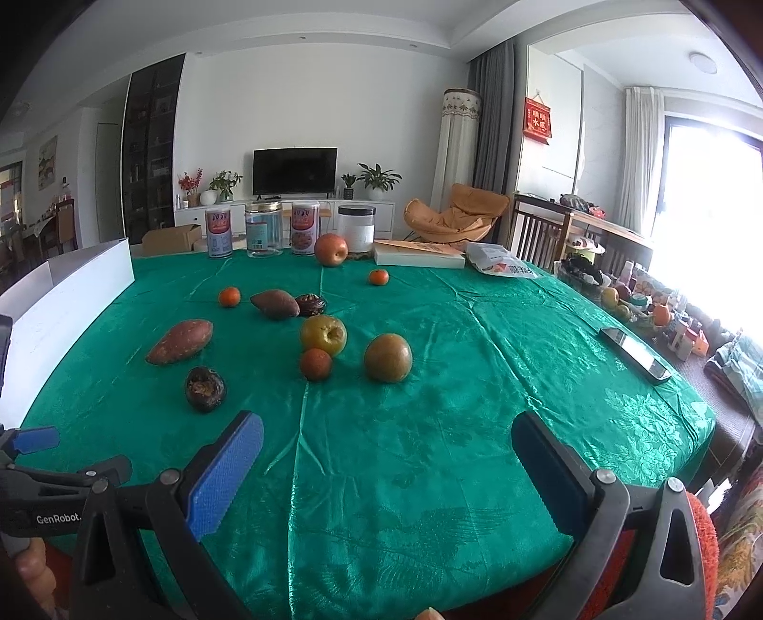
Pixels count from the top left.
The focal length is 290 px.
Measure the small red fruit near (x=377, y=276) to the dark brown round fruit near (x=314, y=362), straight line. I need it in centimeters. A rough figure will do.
27 centimeters.
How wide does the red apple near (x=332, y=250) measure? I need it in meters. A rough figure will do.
0.07 meters.
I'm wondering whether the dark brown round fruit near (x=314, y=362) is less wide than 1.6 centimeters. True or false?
False.
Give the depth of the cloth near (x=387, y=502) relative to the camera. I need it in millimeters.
180 millimeters.
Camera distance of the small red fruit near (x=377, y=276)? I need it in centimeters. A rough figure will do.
51 centimeters.
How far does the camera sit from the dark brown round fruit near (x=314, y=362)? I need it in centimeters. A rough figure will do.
28 centimeters.
